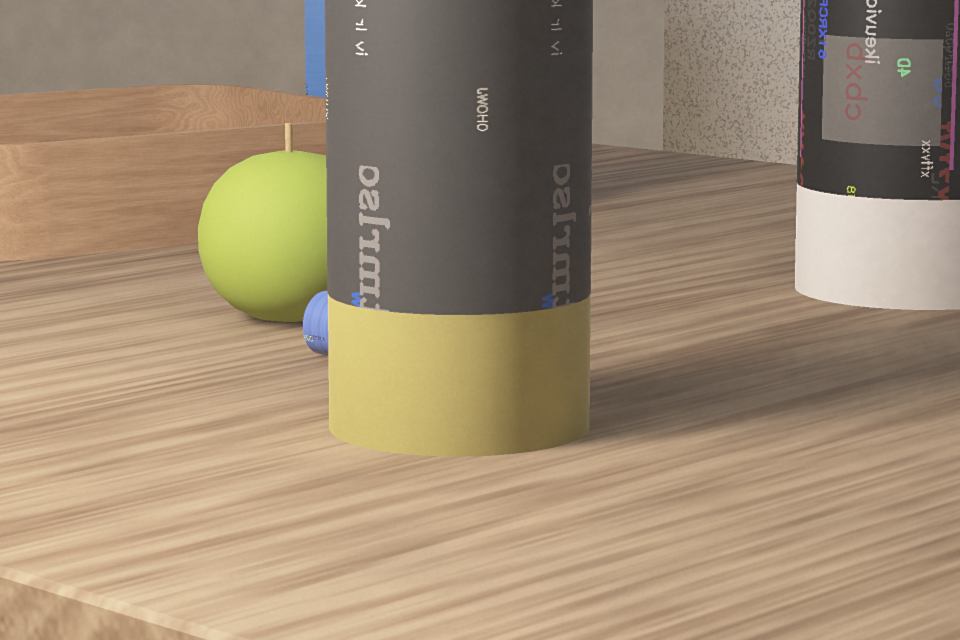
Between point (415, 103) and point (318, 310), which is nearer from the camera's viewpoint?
point (415, 103)

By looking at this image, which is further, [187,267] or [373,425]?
[187,267]

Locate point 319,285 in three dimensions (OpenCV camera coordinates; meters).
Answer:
(-0.055, -0.012, 0.936)

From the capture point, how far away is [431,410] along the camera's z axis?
75.6 cm

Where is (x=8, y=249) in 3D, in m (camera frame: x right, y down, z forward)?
(-0.190, -0.028, 1.095)

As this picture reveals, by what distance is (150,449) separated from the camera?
2.515 feet

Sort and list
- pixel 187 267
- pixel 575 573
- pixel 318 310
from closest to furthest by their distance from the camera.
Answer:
pixel 575 573 < pixel 318 310 < pixel 187 267

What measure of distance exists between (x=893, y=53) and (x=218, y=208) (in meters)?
0.246

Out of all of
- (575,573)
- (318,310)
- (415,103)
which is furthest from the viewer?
(318,310)

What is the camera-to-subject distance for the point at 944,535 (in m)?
0.674

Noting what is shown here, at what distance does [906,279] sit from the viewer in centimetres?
98.4

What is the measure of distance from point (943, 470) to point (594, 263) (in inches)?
14.25

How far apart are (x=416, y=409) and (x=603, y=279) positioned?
303mm

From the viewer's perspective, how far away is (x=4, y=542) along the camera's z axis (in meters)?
0.668

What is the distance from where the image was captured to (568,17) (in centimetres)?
75.1

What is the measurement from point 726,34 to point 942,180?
0.735 meters

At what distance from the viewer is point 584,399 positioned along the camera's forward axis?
78.1 centimetres

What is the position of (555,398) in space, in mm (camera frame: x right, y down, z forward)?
(21, 22, 767)

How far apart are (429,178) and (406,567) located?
0.139m

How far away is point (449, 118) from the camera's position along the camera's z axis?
74.1cm

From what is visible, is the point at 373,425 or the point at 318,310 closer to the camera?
the point at 373,425

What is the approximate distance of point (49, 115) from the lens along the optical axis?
130.0 cm

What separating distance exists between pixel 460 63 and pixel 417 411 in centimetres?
9.8
